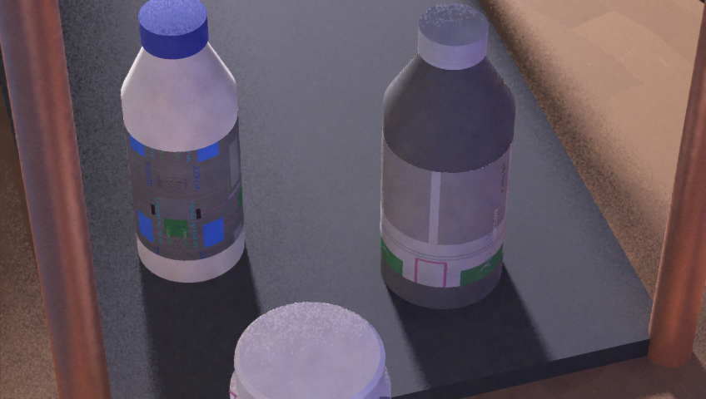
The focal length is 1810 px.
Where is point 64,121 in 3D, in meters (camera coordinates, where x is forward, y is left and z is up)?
(0.644, 0.103, 0.028)

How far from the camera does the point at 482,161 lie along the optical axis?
0.796 m

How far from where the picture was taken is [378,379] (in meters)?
0.690

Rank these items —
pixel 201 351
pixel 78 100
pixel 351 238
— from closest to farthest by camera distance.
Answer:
1. pixel 201 351
2. pixel 351 238
3. pixel 78 100

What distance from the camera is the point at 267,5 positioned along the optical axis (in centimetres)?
102.8

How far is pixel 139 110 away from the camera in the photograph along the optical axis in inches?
31.63

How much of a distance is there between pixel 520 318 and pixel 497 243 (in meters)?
0.038

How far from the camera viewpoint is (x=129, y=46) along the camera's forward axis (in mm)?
1000

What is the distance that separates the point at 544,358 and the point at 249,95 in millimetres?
237

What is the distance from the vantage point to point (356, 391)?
683 mm

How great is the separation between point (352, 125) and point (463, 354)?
16.9 centimetres

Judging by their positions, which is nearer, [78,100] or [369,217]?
[369,217]

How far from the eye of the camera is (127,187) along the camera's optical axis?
0.917 metres

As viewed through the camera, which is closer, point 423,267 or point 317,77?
point 423,267

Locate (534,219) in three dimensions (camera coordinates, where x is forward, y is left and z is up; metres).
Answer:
(0.901, -0.091, -0.010)

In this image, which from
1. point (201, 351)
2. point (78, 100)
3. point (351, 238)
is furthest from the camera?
point (78, 100)

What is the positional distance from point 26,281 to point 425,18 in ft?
0.814

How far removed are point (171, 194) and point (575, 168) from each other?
222 millimetres

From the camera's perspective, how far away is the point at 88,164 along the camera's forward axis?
929 mm

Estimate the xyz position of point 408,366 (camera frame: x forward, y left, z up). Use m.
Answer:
(0.830, -0.025, -0.077)

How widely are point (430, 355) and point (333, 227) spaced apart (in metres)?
0.096

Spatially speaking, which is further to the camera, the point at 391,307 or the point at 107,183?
the point at 107,183

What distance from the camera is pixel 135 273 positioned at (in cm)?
87.2
